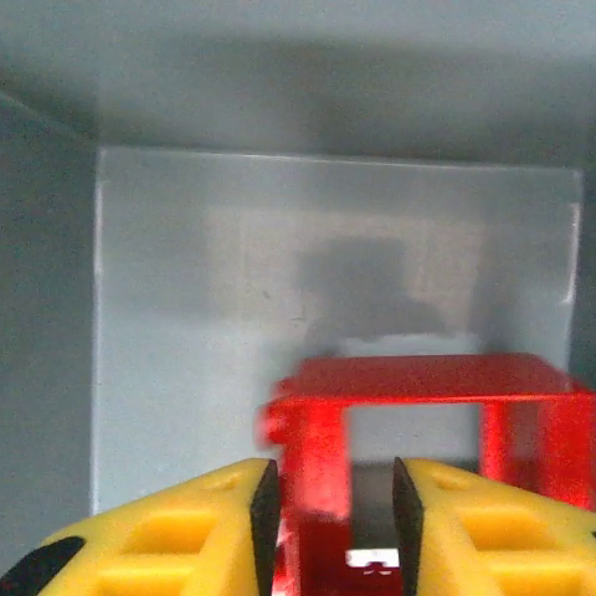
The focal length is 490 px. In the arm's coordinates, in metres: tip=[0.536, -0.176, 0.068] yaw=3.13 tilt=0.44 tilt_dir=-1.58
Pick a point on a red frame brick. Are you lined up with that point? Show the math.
Red frame brick: at (438, 375)
Where the gripper would land: (335, 471)
Gap right in the image ~ 0.021 m
Gap up in the image ~ 0.019 m
Image right, in the arm's axes = (cos(yaw), sin(yaw)) = (cos(3.13), sin(3.13)) = (-1.000, 0.012)
Image up, in the arm's axes = (-sin(yaw), cos(yaw)) = (-0.012, -1.000)
Move = gap right * image right + gap up * image up = 0.021 * (-1.000, 0.012) + 0.019 * (-0.012, -1.000) = (-0.021, -0.019) m
Goal = tip + move = (0.536, -0.176) + (-0.021, -0.019) = (0.515, -0.195) m
Length of the move = sqrt((-0.021)**2 + (-0.019)**2) = 0.028 m
Lined up (within 0.02 m)? 0.028 >= 0.02, so no
